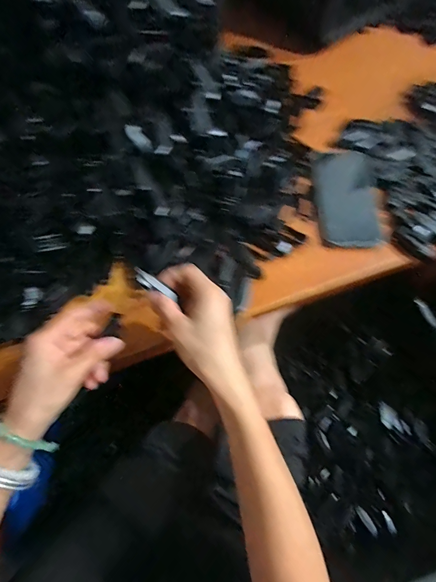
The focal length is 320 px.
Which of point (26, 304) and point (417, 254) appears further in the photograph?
point (417, 254)

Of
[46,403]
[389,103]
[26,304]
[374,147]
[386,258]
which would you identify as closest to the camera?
[46,403]

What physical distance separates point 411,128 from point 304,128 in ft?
0.560

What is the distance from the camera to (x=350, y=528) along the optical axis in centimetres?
66.7

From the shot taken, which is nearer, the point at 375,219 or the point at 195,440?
the point at 375,219

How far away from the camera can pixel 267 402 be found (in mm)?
408

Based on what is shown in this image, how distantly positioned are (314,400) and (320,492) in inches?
7.20

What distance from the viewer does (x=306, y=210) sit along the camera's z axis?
446 millimetres

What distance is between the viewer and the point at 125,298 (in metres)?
0.396

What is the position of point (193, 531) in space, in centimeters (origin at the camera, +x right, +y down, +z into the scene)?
(-3.3, 32.5, 43.7)

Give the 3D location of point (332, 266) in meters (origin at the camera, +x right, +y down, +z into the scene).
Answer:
(0.146, -0.031, 0.412)

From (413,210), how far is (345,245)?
11.2 cm

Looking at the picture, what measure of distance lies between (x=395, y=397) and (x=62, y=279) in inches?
27.43

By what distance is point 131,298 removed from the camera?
0.400 m

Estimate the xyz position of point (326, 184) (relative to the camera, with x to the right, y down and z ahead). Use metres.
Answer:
(0.154, -0.151, 0.459)

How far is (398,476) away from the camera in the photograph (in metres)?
0.668

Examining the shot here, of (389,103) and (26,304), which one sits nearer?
(26,304)

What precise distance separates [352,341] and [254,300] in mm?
466

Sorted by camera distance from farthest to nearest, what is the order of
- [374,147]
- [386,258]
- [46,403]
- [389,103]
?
1. [389,103]
2. [374,147]
3. [386,258]
4. [46,403]

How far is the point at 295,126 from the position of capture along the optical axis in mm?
509

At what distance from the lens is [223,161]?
1.342 ft

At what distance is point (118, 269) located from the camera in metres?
0.399

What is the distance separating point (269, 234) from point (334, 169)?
0.511 ft
